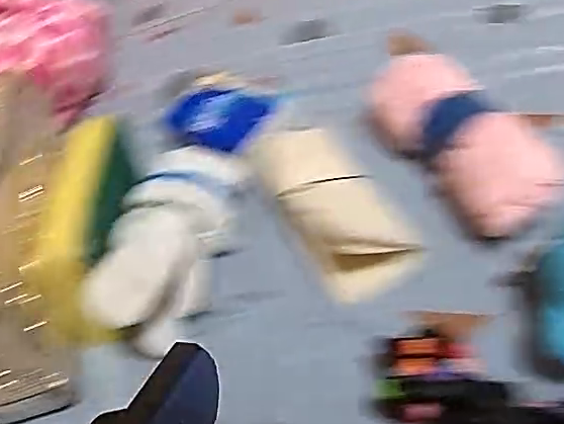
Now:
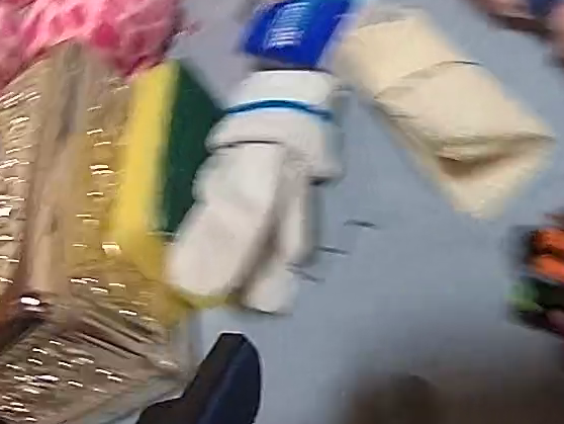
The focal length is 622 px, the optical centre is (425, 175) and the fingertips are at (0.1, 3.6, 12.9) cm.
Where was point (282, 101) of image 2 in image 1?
[199, 177]
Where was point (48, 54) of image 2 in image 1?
out of view
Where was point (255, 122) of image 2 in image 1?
[174, 189]
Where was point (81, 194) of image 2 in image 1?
[9, 213]
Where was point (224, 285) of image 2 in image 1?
[127, 322]
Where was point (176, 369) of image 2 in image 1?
[63, 389]
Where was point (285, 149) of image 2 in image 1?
[197, 218]
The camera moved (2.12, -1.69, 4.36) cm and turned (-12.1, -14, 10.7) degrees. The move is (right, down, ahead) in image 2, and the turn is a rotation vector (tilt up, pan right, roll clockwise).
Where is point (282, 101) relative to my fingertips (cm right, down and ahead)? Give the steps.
Match in image 1: (199, 177)
Lens distortion: too large to triangulate
Depth ≈ 27.2 cm
Right of the camera ≈ -6.4 cm
Down from the camera ≈ -3.3 cm
From the fingertips = (right, down, depth) - fingertips = (-6.4, -3.3, 27.2) - (0.1, 3.6, 12.9) = (-6.5, -6.9, 14.3) cm
Between the fingers? no
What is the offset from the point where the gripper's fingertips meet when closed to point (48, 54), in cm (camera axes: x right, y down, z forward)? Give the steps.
Match in image 1: out of view, so can't triangulate
Depth ≈ 27.5 cm
Right of the camera ≈ -19.5 cm
Down from the camera ≈ -6.3 cm
From the fingertips = (right, down, depth) - fingertips = (-19.5, -6.3, 27.5) - (0.1, 3.6, 12.9) = (-19.6, -9.9, 14.6) cm
Between the fingers? no
